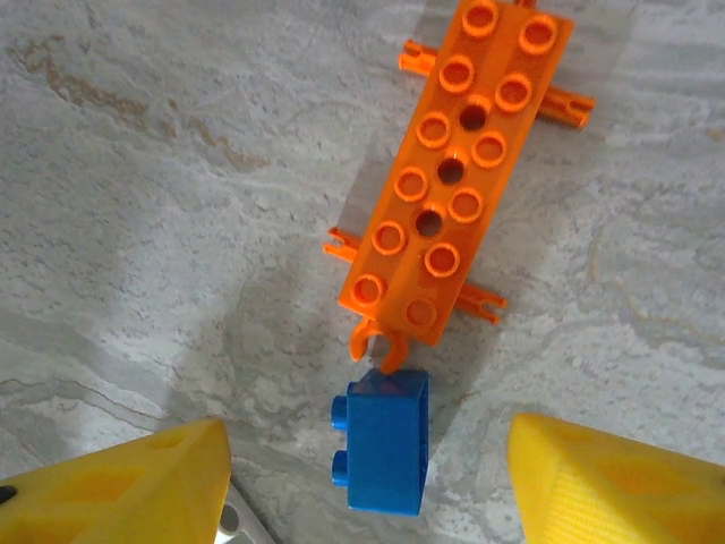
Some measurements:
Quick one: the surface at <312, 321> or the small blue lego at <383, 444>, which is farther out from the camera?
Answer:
The surface at <312, 321>.
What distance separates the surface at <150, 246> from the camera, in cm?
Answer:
The surface at <150, 246> sits about 16.6 cm away.
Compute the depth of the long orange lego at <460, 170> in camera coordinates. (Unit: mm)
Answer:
The camera is 127 mm from the long orange lego at <460, 170>.
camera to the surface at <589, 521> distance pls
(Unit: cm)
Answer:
Looks like 6.1 cm.
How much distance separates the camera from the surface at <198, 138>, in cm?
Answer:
About 16.1 cm.
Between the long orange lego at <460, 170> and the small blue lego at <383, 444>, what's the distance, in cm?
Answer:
I get 7.9 cm.
